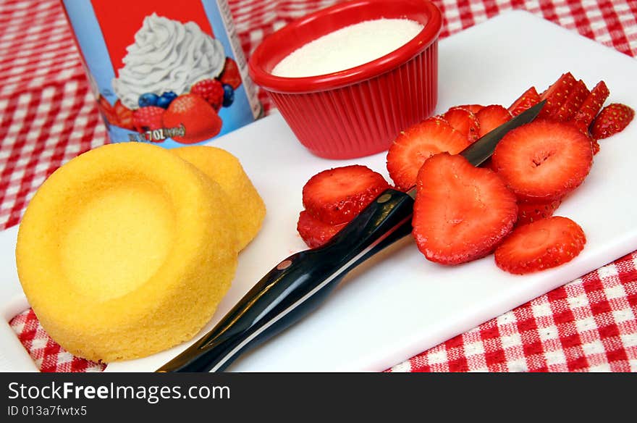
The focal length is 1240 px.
### Could you estimate how far the sliced strawberry seen at column 460, row 209 is from the camera (cm)? Round it. Reply in plain English.
The sliced strawberry seen at column 460, row 209 lies at roughly 46 centimetres from the camera.

### How far should the jaws open to grab the sliced strawberry seen at column 460, row 209 (cm)? Round it. Reply in plain English.
To grasp the sliced strawberry seen at column 460, row 209, the gripper must open about 4 centimetres.

### How far away does the knife with black handle seen at column 316, row 272 sit from the point where this was shot (cm)? Round it. Reply in plain English.
From where the picture was taken, the knife with black handle seen at column 316, row 272 is about 45 centimetres away.

